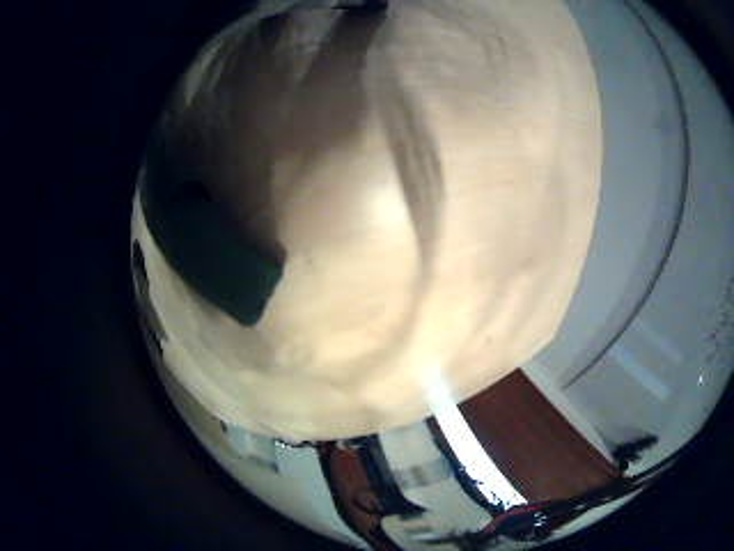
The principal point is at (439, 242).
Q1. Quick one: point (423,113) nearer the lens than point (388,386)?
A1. yes

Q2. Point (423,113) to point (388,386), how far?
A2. It's about 18.6 centimeters.

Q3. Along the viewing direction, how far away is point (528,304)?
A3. The depth is 15.2 centimeters.

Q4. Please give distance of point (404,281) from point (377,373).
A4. Around 8.4 centimeters.

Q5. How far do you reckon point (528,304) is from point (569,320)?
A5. Approximately 93.5 centimeters.

